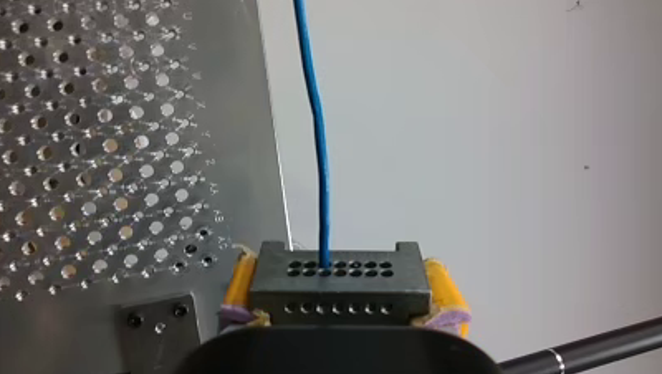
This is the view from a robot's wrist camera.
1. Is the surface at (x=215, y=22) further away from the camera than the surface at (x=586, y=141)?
Nope.
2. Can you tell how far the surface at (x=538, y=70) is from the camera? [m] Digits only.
1.187
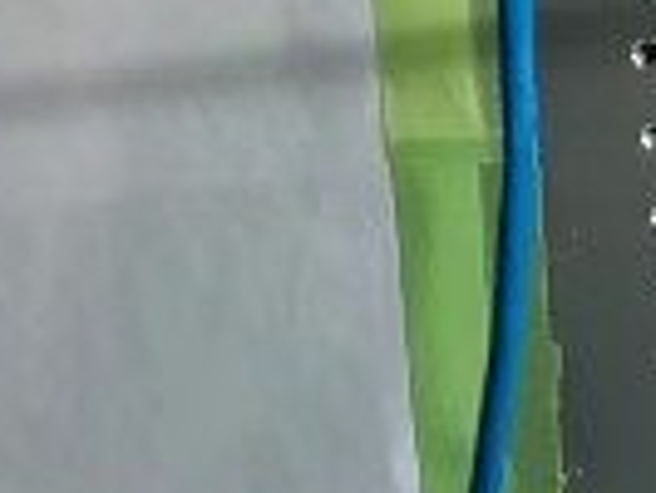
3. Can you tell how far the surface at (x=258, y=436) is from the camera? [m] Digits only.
0.434
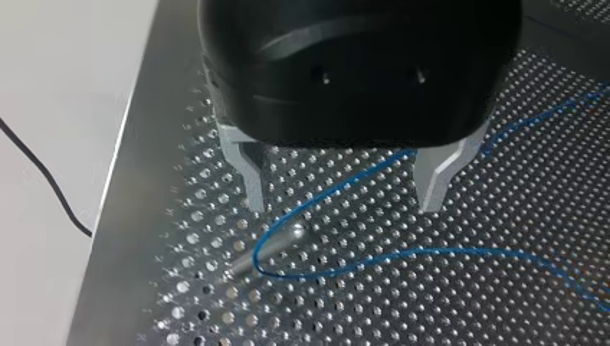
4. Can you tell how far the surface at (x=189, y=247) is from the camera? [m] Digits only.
0.365
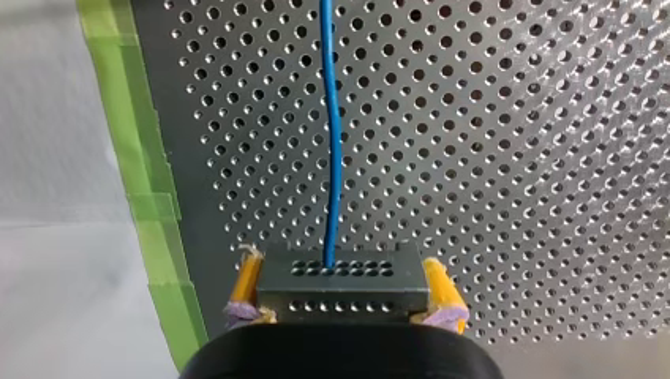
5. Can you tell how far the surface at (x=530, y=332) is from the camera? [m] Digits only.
0.434
